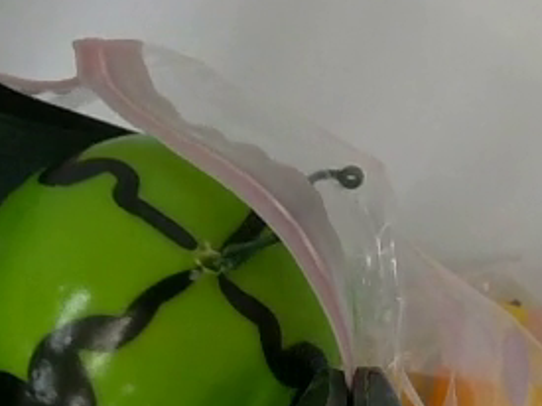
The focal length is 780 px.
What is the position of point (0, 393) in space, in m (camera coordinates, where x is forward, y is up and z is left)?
(0.142, -0.034, 0.048)

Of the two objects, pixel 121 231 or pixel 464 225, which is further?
pixel 464 225

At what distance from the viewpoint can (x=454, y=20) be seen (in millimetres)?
406

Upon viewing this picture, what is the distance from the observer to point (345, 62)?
415 millimetres

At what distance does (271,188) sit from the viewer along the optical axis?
0.15 m

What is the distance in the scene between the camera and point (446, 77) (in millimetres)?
403

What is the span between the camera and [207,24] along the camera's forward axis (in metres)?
0.43

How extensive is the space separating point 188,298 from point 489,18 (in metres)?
0.31

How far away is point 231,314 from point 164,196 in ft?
0.08

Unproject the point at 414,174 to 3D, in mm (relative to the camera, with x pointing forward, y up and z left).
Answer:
(399, 15, -75)

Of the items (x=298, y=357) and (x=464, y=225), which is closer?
(x=298, y=357)

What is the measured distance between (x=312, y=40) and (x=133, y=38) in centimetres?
10.1

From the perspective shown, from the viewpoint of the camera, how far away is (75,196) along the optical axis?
150mm

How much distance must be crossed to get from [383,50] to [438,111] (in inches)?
1.73

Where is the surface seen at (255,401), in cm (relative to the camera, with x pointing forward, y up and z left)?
(14.1, -3.6, 0.3)

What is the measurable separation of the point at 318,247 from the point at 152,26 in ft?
1.05

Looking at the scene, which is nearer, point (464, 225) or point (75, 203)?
point (75, 203)

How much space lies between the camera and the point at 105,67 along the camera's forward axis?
0.17m

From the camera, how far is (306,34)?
1.382ft

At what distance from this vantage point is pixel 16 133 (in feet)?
0.60
